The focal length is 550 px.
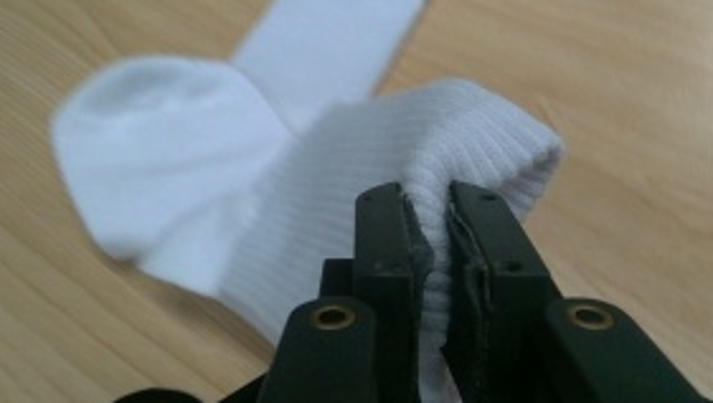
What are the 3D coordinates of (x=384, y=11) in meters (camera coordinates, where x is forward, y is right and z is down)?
(0.263, 0.014, -0.091)

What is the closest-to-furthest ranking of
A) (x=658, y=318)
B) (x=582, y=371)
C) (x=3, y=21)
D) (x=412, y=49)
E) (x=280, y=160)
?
(x=582, y=371), (x=658, y=318), (x=280, y=160), (x=412, y=49), (x=3, y=21)

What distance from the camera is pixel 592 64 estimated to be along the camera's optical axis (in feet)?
0.766

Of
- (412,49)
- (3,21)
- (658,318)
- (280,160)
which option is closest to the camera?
(658,318)

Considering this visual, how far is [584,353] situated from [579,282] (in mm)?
136

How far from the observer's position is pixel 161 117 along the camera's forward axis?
0.237 m

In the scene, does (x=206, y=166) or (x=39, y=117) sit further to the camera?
(x=39, y=117)

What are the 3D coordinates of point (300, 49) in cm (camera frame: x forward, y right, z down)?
(25.8, -2.6, -7.1)

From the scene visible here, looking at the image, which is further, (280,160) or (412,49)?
(412,49)

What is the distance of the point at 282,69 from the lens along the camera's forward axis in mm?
254

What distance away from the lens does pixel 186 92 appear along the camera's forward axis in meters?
0.239

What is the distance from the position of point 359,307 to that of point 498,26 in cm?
21.3

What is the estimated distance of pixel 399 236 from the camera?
86 mm

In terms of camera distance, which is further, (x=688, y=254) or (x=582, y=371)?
(x=688, y=254)

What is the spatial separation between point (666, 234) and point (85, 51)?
274 millimetres

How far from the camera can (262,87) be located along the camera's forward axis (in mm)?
249

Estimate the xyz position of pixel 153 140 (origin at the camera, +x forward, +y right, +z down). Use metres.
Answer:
(0.233, -0.084, -0.025)

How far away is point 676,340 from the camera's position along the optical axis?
0.175m

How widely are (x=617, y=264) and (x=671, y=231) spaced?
0.079 feet

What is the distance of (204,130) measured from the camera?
0.231m

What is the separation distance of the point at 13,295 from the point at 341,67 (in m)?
0.161

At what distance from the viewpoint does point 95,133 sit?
236 mm
